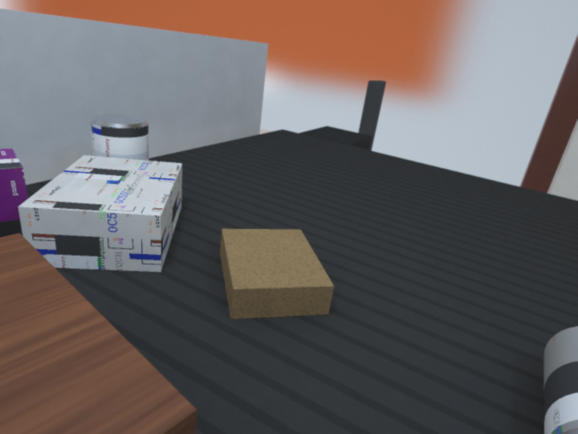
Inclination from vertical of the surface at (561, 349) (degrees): 30°
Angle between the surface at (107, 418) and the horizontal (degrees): 0°
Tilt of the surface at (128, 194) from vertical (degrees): 90°
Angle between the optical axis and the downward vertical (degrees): 67°
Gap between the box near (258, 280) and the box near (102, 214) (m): 0.060 m
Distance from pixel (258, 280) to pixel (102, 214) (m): 0.164 m
